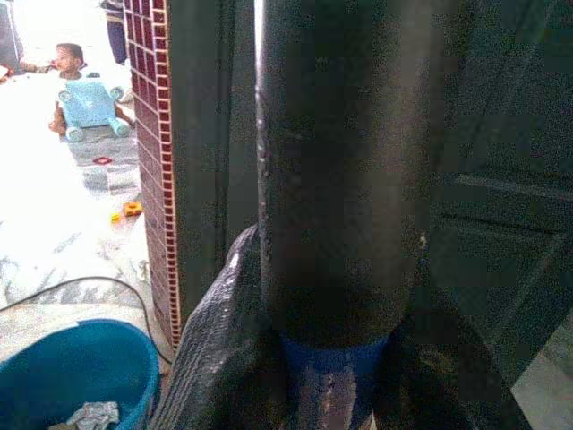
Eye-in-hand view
- How far from the spot at (76, 309) is the spot at (406, 57)? In metres, please. Tell me briefly.
- Approximately 1.210 metres.
- Is the separation between the spot at (90, 316) and the camera under 2 metres?
- Yes.
- The spot at (67, 305) farther than the spot at (249, 300) by? In metres, please. Tell me briefly.
- Around 0.992 metres, I think.
- Identify the one closer to the camera: the spot at (406, 57) or the spot at (434, 235). Tell me briefly.
- It's the spot at (406, 57).
